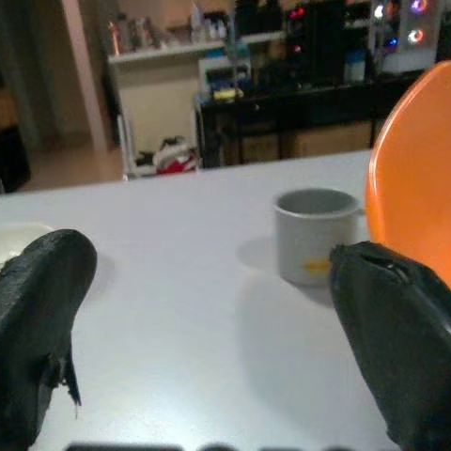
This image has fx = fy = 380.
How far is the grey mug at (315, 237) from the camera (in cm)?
34.2
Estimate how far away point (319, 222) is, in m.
0.33
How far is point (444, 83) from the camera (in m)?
0.22
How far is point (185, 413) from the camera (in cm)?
25.8
